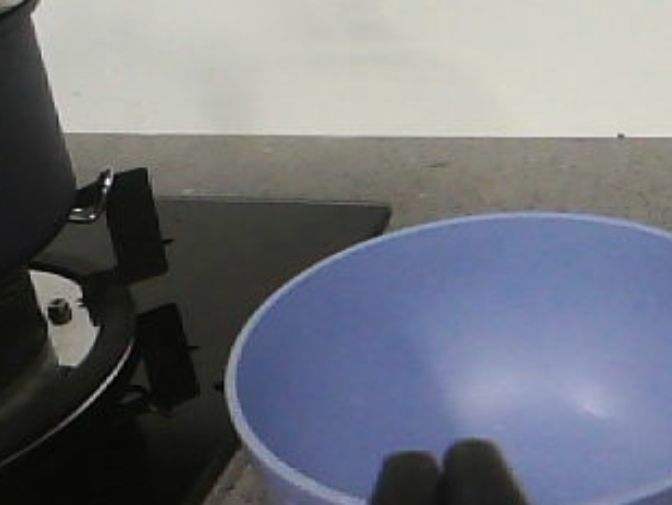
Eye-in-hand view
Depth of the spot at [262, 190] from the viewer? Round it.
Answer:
roughly 58 centimeters
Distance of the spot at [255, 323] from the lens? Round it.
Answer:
roughly 31 centimeters
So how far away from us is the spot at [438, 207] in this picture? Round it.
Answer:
roughly 53 centimeters
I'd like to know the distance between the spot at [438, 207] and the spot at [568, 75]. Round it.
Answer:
roughly 12 centimeters
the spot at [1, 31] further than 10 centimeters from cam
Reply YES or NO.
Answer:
YES
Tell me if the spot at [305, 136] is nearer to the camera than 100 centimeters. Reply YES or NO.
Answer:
YES
